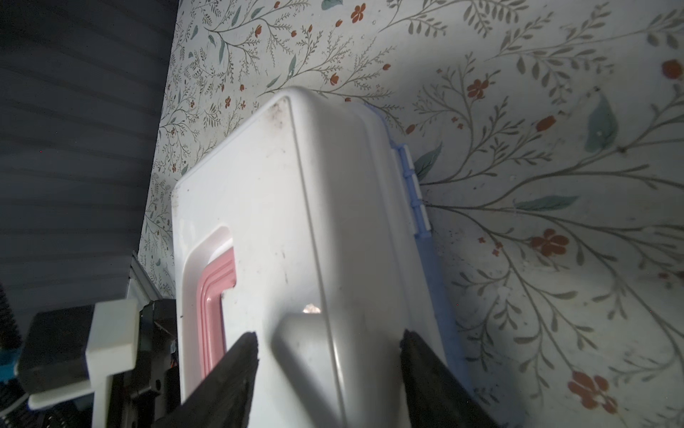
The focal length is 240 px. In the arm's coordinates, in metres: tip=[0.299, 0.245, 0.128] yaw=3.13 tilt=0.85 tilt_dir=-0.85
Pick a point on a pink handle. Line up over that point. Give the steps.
Pink handle: pixel (217, 280)
Spot straight below the gripper: (327, 345)
Gap right in the image ~ -0.078 m
Gap up in the image ~ 0.017 m
Image right, in the arm's axes = (cos(yaw), sin(yaw)) = (cos(3.13), sin(3.13)) = (-1.000, 0.012)
Image up, in the arm's axes = (-sin(yaw), cos(yaw)) = (-0.012, -1.000)
Move = gap right * image right + gap up * image up = -0.078 * (-1.000, 0.012) + 0.017 * (-0.012, -1.000) = (0.078, -0.018) m
Target = tip + move = (0.299, 0.245) + (0.078, -0.018) = (0.377, 0.227) m
Length of the move = sqrt(0.078**2 + (-0.018)**2) = 0.080 m
Lined up before the move (within 0.02 m)? 0.080 >= 0.02, so no
